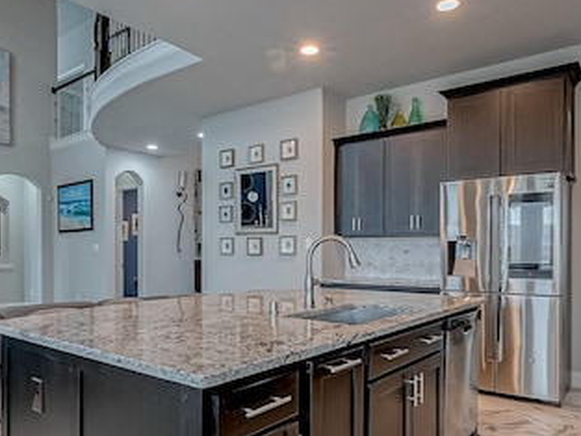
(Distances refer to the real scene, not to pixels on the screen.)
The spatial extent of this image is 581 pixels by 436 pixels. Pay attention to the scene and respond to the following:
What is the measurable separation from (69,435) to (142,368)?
0.54 meters

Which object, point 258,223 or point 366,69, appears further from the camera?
point 258,223

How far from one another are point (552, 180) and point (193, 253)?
21.0 feet

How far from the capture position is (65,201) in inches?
333

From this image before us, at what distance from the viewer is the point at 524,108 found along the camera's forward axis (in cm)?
415

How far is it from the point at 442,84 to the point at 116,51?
3.74 meters

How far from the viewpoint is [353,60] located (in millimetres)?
4532

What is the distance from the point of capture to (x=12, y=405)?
183 centimetres

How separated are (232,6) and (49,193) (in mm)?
6174

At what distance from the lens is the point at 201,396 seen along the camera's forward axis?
1211 millimetres

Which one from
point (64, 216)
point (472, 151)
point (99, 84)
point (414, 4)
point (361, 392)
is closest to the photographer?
point (361, 392)

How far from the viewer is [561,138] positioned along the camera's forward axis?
3.98 m

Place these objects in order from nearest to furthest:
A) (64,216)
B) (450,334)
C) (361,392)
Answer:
(361,392) → (450,334) → (64,216)

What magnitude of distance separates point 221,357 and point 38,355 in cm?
81

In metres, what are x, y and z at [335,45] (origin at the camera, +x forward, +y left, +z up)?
(4.20, -0.34, 1.38)

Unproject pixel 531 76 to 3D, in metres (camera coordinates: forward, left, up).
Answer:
(4.14, -1.87, 1.08)

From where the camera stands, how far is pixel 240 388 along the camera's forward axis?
1.29 metres

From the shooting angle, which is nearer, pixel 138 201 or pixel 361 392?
pixel 361 392

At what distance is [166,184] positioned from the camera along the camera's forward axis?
28.4ft

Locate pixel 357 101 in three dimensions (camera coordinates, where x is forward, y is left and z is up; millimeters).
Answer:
(5606, -700, 1246)

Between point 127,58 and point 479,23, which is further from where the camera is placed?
point 127,58

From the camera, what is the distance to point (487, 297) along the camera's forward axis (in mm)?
4097

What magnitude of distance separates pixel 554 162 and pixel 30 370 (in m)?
3.83
